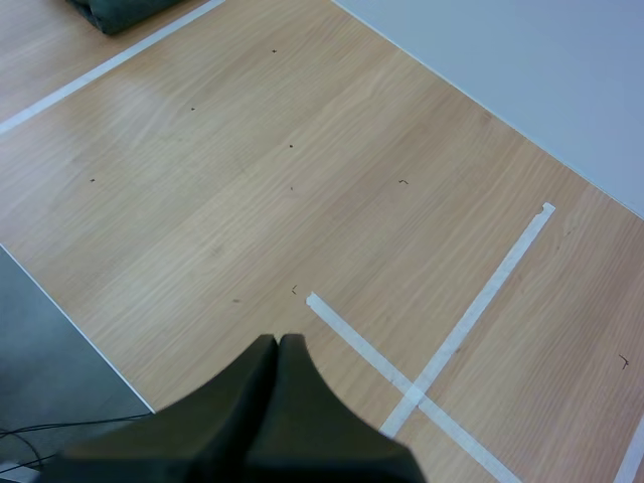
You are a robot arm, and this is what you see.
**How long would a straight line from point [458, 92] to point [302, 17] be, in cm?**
About 20.7 cm

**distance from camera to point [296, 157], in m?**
About 0.391 m

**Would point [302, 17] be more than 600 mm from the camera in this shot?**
Nope

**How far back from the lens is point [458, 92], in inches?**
About 17.6 in

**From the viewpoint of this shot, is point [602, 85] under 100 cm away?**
Yep

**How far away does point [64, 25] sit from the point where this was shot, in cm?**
About 42.5 cm

